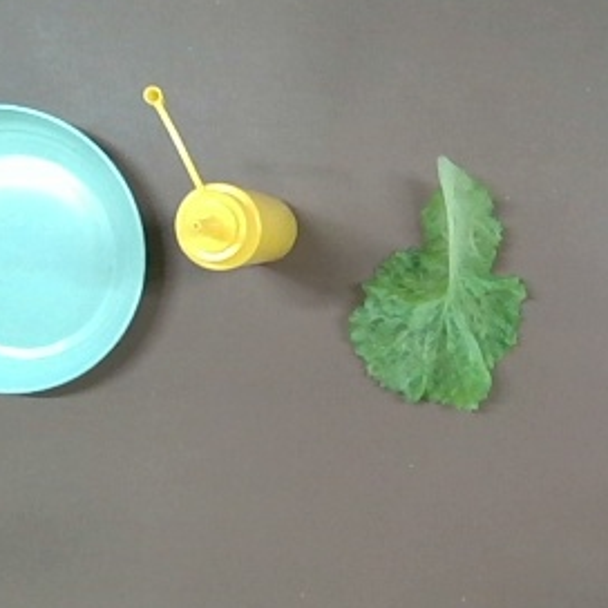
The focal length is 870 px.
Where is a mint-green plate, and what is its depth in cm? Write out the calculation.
Pixel: (1, 233)
Edges: (3, 106), (3, 392)
Apparent span = 392 - 106 = 286 px
Real span ~ 19.7 cm
Depth = focal length * real span / apparent span = 870 * 19.7 / 286 = 59.9 cm
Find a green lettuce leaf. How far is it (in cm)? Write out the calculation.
Pixel: (437, 318)
Edges: (394, 390), (498, 222)
Apparent span = sqrt((498 - 394)**2 + (390 - 222)**2) = 198 px
Real span ~ 13.9 cm
Depth = focal length * real span / apparent span = 870 * 13.9 / 198 = 61.1 cm
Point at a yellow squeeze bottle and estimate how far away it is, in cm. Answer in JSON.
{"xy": [229, 224], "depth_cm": 46.6}
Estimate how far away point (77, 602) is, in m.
0.655
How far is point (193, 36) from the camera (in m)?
0.597
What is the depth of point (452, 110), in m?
0.603
